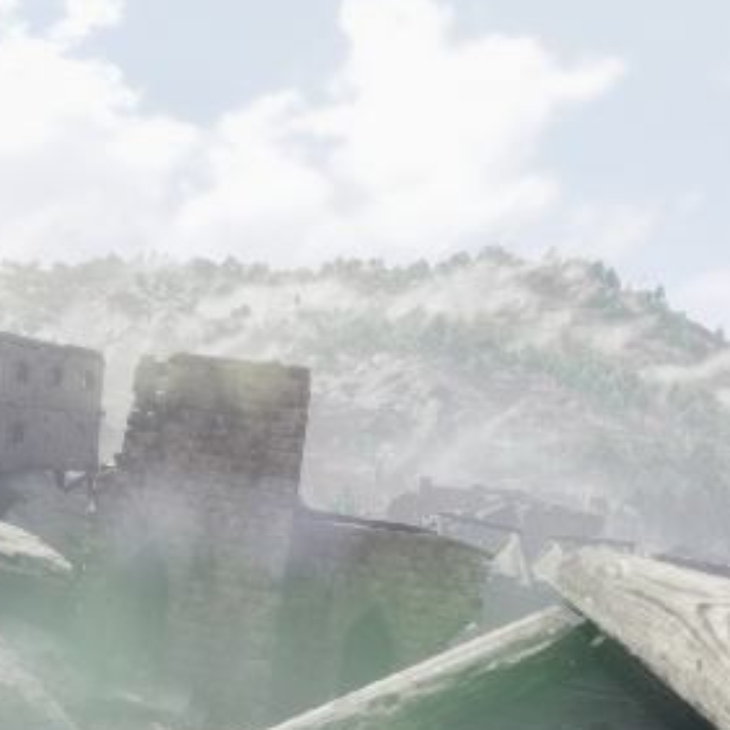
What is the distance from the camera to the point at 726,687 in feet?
7.61

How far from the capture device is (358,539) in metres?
25.2

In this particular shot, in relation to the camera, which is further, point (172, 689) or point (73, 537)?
point (73, 537)

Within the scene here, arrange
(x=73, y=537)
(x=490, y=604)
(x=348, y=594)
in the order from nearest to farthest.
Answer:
(x=348, y=594) < (x=73, y=537) < (x=490, y=604)

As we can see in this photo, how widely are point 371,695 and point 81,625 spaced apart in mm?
21093

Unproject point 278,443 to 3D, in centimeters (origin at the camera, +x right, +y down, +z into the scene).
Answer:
(-268, 245, 2419)

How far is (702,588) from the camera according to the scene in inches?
119

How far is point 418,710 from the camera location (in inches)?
189

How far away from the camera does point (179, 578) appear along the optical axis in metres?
23.6

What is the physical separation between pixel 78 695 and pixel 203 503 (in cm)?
641

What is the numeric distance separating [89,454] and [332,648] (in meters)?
20.0

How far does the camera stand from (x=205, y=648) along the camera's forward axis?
77.1 ft

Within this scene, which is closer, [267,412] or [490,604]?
[267,412]

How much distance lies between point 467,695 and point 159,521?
20276mm

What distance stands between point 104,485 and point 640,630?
2241cm

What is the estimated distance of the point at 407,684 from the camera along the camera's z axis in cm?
491

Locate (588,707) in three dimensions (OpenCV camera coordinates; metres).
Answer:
(1.25, 2.02, 4.98)

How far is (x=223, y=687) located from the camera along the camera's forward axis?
2342 cm

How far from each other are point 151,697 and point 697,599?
71.8 ft

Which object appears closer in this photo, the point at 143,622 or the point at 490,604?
the point at 143,622

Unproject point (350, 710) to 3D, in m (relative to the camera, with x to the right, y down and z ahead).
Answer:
(-0.11, 2.09, 4.87)

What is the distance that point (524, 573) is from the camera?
49.6 m

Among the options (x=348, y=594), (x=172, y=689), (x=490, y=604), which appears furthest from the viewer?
(x=490, y=604)
